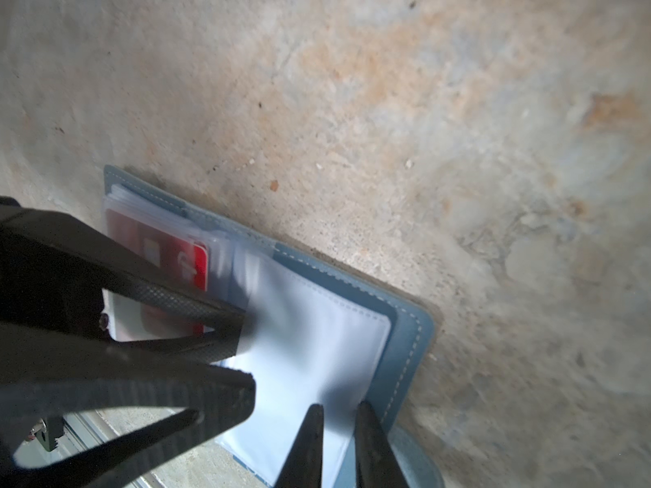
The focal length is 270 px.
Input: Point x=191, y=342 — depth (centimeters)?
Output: Around 10.5 centimeters.
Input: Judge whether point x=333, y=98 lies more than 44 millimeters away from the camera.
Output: yes
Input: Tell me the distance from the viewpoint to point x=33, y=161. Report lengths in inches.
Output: It's roughly 7.1 inches from the lens.
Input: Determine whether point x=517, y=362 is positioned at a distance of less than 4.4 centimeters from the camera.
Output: no
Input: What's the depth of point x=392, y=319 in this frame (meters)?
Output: The camera is 0.083 meters from point x=392, y=319.
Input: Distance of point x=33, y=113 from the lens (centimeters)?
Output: 16.9 centimeters from the camera.
